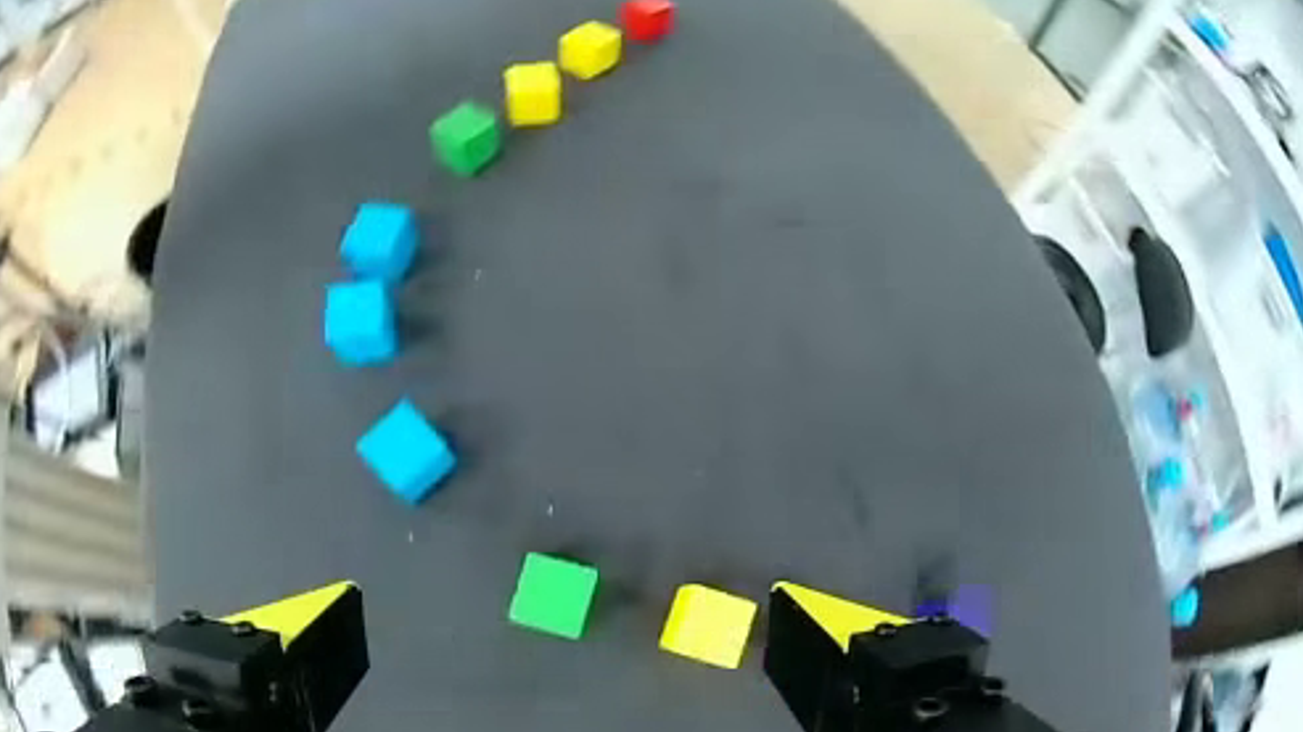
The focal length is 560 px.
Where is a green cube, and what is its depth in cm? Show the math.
Location: (553, 598)
Edge pixels: (516, 586), (590, 604)
Span in the image = √((590 - 516)² + (604 - 586)²) = 76 px
True span ≈ 3.1 cm
Depth = focal length × true span / span in the image = 560 × 3.1 / 76 = 22.8 cm
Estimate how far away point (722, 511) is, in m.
0.26
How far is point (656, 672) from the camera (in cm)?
23.3
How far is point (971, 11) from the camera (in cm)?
205.4
